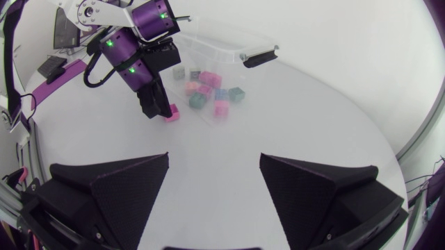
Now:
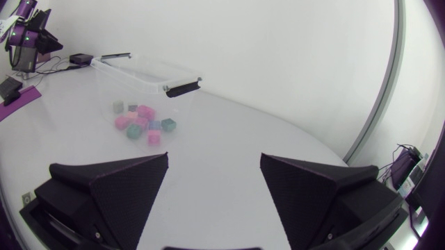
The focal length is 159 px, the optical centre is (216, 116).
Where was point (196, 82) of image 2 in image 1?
[273, 51]
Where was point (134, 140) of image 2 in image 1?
[197, 110]
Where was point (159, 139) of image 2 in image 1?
[227, 111]
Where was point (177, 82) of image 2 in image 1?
[254, 50]
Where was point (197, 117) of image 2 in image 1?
[265, 87]
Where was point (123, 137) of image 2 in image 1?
[184, 107]
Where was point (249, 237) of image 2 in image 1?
hidden
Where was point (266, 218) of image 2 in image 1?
hidden
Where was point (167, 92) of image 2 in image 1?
[244, 62]
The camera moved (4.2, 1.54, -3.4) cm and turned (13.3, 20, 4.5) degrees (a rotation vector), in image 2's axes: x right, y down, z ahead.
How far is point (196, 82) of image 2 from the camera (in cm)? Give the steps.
Match in image 1: (273, 51)
Lens distortion: too large to triangulate
Depth by eye ≈ 34.6 cm
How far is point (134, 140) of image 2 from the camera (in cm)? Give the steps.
Match in image 1: (197, 110)
Lens distortion: too large to triangulate
Depth by eye ≈ 35.9 cm
